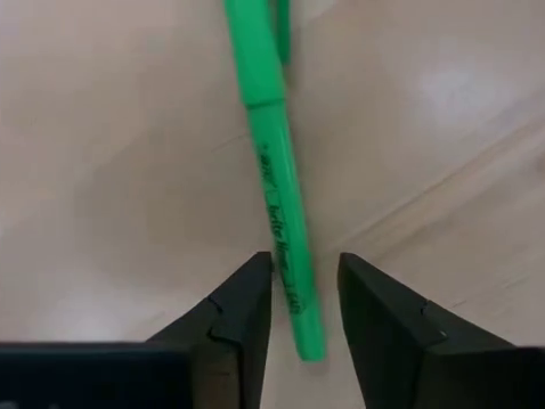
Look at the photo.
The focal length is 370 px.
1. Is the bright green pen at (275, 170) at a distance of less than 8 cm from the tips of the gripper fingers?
yes
